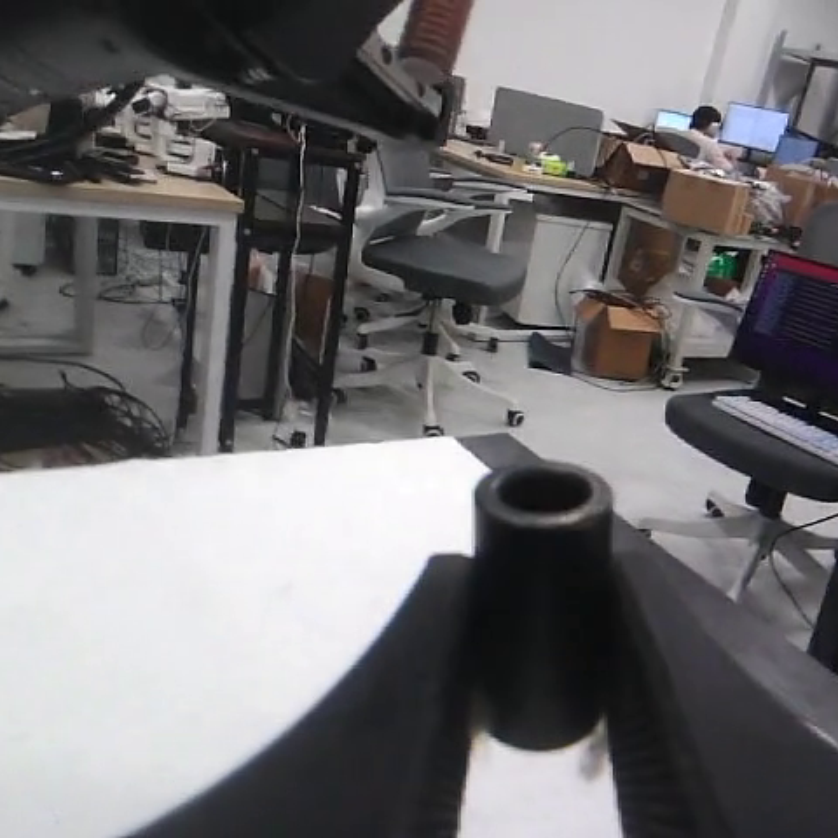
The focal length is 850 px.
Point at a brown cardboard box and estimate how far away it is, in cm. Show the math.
Position in the image: (702, 201)
Opposite edges: (666, 193), (746, 212)
Apparent span = √((746 - 666)² + (212 - 193)²) = 82 px
Real span ≈ 35.4 cm
Depth = focal length · real span / apparent span = 850 · 35.4 / 82 = 367.0 cm
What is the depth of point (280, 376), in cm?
259.4
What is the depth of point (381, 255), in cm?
266.1
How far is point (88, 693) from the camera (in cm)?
44.9
